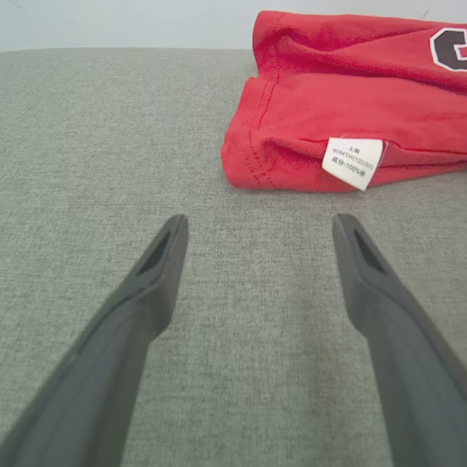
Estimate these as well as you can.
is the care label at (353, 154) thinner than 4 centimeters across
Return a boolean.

True

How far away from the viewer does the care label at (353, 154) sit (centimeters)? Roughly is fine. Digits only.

17

